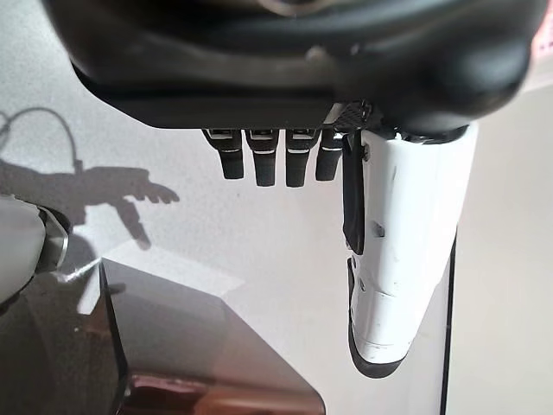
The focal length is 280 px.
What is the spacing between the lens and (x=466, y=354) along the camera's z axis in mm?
1135

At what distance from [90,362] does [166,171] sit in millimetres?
387

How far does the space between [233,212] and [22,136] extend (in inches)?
16.68

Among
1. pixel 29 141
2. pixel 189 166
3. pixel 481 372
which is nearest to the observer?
pixel 29 141

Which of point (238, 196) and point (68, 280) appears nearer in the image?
point (68, 280)

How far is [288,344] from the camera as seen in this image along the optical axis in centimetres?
78.2

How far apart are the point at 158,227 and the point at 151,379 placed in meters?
0.407

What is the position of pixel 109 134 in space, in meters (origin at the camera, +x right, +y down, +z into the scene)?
(-0.348, -0.137, 0.555)

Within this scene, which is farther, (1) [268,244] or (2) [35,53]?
(1) [268,244]

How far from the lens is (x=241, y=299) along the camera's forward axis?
2.311ft

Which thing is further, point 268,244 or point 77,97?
point 268,244

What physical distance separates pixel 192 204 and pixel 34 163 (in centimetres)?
28.6

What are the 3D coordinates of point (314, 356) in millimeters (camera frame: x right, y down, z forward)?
(94, 462, 839)

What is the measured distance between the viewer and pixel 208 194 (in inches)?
26.65

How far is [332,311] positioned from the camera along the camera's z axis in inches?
35.40

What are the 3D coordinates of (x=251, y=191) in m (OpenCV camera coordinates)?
(-0.089, -0.032, 0.754)

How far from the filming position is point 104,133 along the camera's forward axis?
0.551 metres

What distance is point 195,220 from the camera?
651mm

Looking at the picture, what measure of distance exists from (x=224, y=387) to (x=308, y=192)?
65.9 cm

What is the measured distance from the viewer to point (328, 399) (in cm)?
86.2

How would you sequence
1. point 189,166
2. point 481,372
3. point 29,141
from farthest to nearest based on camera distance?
point 481,372, point 189,166, point 29,141

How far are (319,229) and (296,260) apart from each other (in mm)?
134

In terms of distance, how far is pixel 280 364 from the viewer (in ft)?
1.352
